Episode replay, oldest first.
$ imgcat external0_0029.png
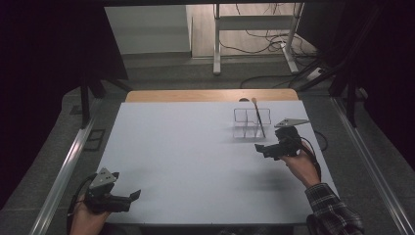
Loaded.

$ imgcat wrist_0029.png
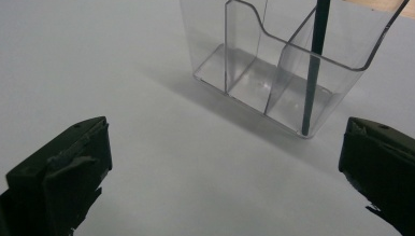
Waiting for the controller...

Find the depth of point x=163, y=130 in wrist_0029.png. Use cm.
About 20.9 centimeters.
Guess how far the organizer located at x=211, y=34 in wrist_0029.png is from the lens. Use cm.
About 16.8 centimeters.
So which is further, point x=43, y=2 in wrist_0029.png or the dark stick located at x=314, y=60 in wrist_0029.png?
Point x=43, y=2 in wrist_0029.png.
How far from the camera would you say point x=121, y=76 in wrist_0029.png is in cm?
About 24.5 centimeters.
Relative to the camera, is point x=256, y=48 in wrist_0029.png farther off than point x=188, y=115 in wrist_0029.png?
No.
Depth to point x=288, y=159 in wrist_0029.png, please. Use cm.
About 19.0 centimeters.
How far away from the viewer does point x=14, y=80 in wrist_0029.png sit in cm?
About 25.2 centimeters.
